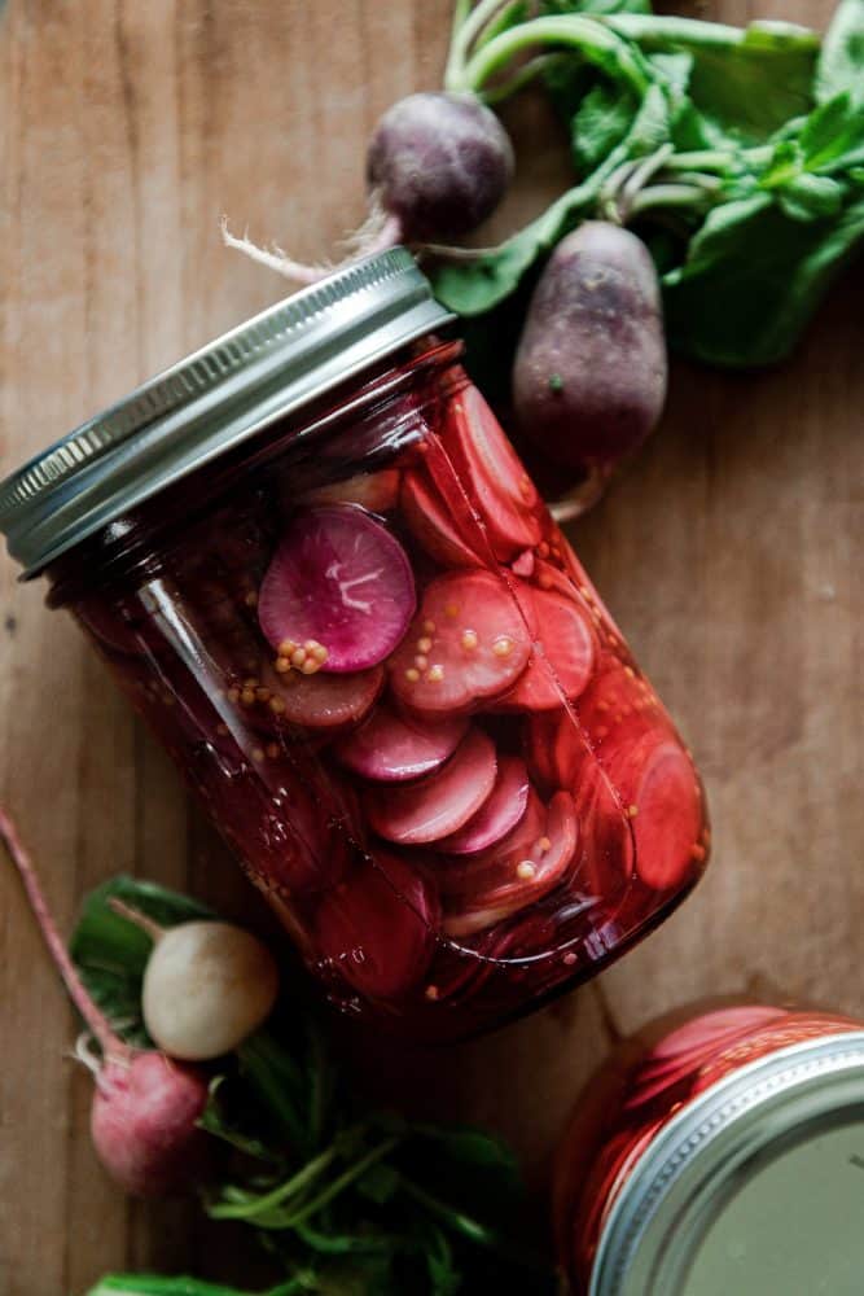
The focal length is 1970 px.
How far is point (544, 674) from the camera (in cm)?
35.0
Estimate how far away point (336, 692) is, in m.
0.336
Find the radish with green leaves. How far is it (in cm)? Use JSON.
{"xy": [420, 179], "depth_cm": 37.7}
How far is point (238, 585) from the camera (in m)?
0.337
